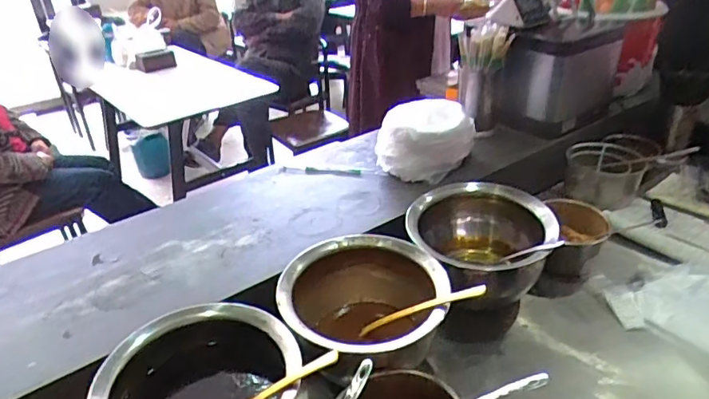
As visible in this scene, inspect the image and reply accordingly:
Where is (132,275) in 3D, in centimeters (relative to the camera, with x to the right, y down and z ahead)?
(-36.0, 12.3, 85.1)

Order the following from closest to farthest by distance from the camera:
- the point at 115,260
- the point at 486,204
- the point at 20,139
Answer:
the point at 115,260 < the point at 486,204 < the point at 20,139

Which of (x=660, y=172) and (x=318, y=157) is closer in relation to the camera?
(x=660, y=172)

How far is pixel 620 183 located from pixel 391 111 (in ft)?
1.73

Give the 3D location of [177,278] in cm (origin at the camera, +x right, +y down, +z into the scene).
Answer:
(-28.4, 12.8, 84.4)

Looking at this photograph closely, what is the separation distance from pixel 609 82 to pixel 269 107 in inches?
64.15

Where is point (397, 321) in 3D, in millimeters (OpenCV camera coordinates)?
(68, 194, 837)

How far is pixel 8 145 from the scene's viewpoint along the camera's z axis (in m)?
1.77

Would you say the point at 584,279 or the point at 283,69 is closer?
the point at 584,279

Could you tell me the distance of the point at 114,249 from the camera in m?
0.90

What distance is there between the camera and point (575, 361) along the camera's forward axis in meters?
0.82

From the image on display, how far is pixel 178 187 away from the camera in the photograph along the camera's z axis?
2110 millimetres

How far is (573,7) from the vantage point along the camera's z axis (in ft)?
4.27

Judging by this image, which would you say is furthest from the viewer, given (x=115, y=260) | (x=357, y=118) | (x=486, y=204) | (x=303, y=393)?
(x=357, y=118)

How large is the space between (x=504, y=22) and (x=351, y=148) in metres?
0.44

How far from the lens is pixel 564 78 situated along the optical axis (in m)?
1.15

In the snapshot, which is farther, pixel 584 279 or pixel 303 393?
pixel 584 279

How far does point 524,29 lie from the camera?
119.6cm

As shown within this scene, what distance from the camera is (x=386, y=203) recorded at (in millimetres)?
1022

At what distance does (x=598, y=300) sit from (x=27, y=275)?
3.228ft

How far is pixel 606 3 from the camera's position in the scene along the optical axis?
4.428 feet

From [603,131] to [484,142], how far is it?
13.26 inches

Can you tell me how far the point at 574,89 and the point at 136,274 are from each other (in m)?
0.98
